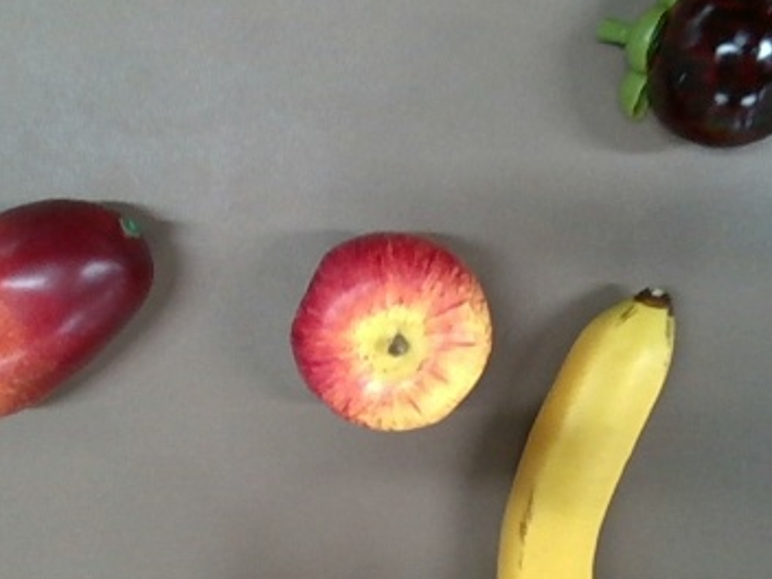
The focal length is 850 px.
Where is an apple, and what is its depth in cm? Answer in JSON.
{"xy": [391, 327], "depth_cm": 29.6}
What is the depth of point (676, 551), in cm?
36.9
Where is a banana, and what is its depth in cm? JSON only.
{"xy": [602, 400], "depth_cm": 32.1}
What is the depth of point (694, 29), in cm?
28.3
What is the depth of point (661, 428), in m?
0.36
